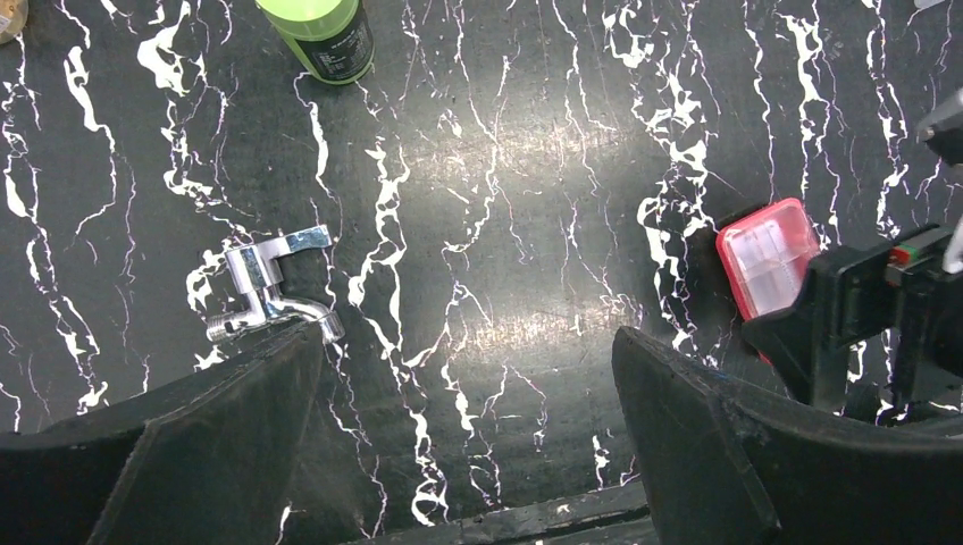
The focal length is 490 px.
Relative to the end effector, the green bottle falls on the left.
In the gripper's forward direction, the gap from the tips to the green bottle measures 16 cm.
The side offset from the fingertips to the chrome tap works out to 13 cm left.
To be level with the chrome tap, the gripper must still advance 11 cm.
